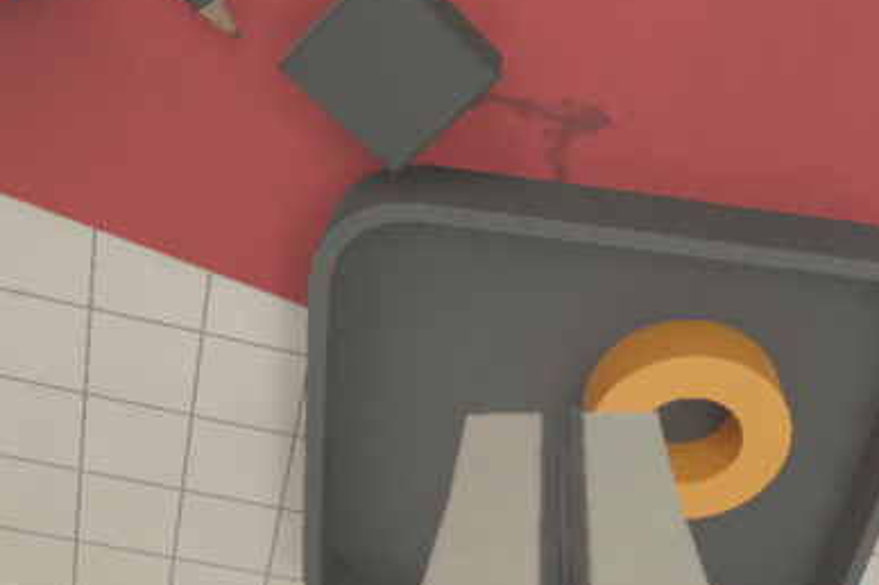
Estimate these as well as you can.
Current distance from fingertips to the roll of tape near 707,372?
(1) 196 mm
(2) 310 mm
1

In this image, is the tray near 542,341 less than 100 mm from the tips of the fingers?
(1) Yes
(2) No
2

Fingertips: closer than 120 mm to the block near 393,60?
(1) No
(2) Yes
1

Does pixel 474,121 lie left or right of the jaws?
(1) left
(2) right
1

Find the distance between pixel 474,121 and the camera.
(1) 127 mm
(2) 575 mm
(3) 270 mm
3

